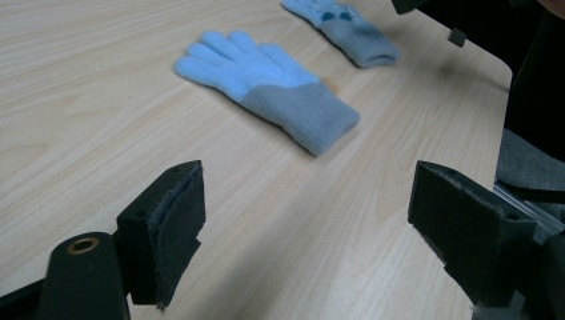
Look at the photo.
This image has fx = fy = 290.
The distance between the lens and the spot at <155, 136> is 17.1 cm.
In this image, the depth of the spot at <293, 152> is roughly 19.3 cm.
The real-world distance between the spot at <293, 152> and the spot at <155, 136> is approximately 8.6 cm.
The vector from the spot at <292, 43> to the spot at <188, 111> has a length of 13.2 cm.
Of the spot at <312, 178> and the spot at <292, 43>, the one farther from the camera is the spot at <292, 43>.
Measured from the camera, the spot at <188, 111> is 18.9 cm away.
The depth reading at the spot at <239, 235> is 15.1 cm.
